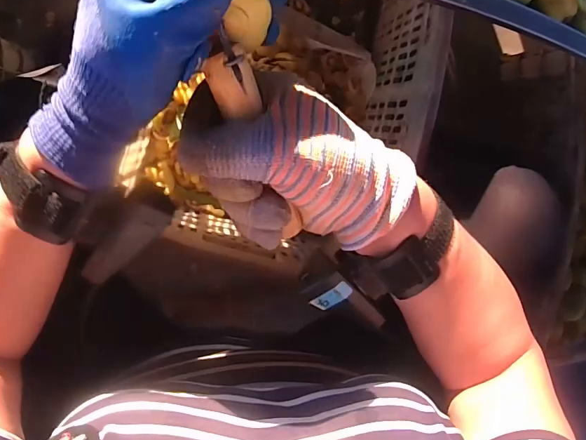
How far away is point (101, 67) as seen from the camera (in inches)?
6.61

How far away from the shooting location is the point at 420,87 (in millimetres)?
504

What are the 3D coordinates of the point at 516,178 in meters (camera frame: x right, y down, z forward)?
(0.195, -0.027, 0.333)

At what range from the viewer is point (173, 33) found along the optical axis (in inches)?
6.26

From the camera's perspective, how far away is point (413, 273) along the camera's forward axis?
0.848 feet

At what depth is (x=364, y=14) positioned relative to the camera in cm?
72.4

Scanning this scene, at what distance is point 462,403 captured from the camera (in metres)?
0.280

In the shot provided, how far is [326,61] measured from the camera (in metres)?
0.681

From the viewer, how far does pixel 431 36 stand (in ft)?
1.616

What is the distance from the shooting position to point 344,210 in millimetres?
231

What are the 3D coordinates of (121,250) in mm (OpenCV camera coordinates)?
(-100, 19, 240)
